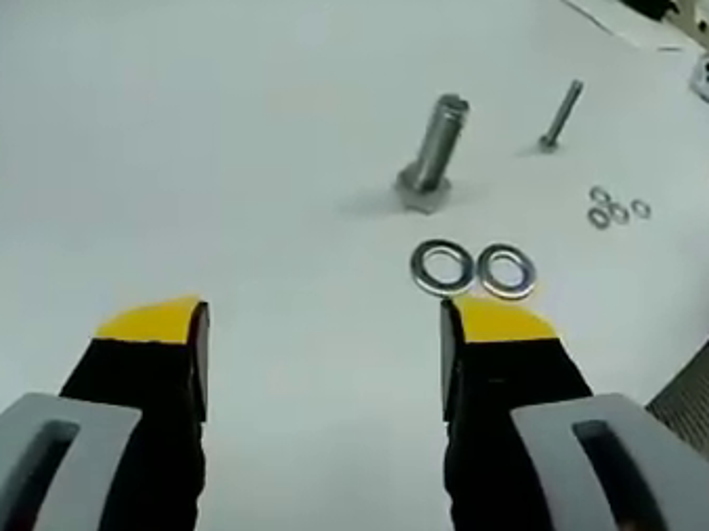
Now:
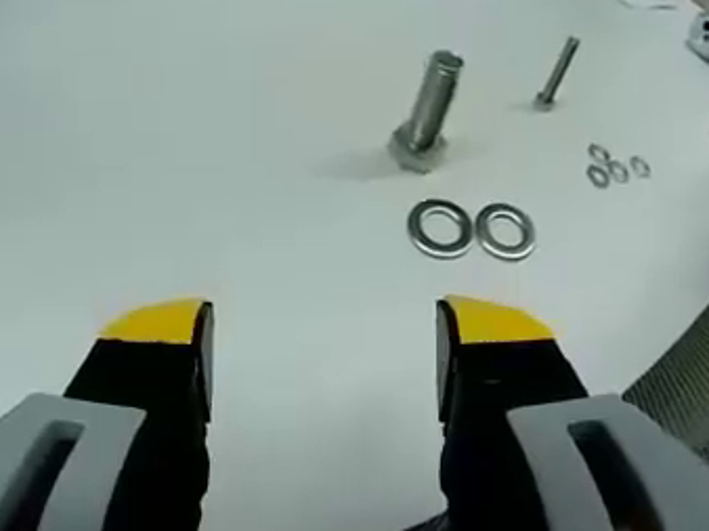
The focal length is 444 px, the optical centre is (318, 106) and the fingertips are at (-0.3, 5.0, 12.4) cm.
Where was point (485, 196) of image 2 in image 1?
[487, 237]
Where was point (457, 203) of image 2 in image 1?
[459, 243]
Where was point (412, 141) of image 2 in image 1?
[416, 182]
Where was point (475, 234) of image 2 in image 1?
[476, 273]
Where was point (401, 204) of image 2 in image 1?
[404, 244]
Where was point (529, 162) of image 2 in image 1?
[531, 204]
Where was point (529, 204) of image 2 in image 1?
[530, 245]
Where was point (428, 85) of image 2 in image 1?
[434, 127]
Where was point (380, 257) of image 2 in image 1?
[382, 294]
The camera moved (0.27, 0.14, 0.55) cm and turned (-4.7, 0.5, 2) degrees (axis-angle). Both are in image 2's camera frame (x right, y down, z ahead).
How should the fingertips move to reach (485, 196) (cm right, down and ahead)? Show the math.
In image 1: (487, 237)
Lens distortion: too large to triangulate
Depth by eye: about 23.9 cm
Right of the camera: about 9.6 cm
Down from the camera: about 5.2 cm
Offset = (right, down, depth) - fingertips = (9.6, 5.2, 23.9) - (-0.3, 5.0, 12.4) = (9.9, 0.2, 11.5) cm
Between the fingers? no
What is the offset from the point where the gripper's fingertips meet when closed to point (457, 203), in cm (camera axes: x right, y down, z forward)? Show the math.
In image 1: (459, 243)
Lens distortion: small
Corrected for the turn = (459, 243) rotated by (4.7, -0.5, -2) degrees = (456, 199)
Disparity in y = 199 - 203 = -4 px, too small to triangulate
Depth by eye: about 23.3 cm
Right of the camera: about 7.7 cm
Down from the camera: about 5.4 cm
Offset = (right, down, depth) - fingertips = (7.7, 5.4, 23.3) - (-0.3, 5.0, 12.4) = (8.0, 0.4, 10.9) cm
Between the fingers? no
